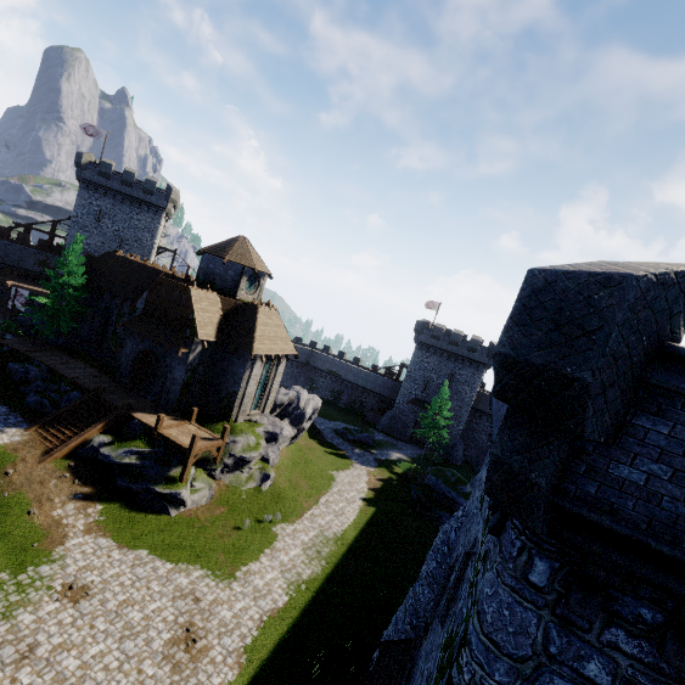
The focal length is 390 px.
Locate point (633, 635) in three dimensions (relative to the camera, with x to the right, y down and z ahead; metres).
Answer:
(3.52, 3.56, 4.85)

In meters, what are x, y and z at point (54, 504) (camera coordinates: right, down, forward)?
(-15.31, 8.58, 20.08)

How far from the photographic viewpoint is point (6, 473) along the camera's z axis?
65.4ft

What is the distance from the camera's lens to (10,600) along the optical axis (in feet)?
49.5

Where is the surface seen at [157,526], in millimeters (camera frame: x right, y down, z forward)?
(-10598, 10496, 21838)

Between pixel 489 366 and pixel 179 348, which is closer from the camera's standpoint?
pixel 179 348

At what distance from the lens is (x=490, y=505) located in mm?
7198

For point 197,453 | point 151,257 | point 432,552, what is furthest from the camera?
point 151,257

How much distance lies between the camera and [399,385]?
6058 centimetres

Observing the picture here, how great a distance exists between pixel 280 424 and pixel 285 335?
7.59 meters

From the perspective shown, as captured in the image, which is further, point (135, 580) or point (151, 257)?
point (151, 257)

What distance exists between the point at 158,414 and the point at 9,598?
11.0m

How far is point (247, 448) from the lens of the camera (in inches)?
1101

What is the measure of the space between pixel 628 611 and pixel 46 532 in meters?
23.6

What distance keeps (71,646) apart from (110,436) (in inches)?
475

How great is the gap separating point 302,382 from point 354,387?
29.5 ft

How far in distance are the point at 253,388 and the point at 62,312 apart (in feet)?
58.3

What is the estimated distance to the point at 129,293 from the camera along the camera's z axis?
1299 inches

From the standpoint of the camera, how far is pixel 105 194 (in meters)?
47.6

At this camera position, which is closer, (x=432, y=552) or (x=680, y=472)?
(x=680, y=472)

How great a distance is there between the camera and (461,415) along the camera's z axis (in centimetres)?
5434

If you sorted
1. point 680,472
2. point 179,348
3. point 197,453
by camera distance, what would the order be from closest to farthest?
point 680,472 < point 197,453 < point 179,348

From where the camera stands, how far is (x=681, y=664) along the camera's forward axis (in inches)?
178
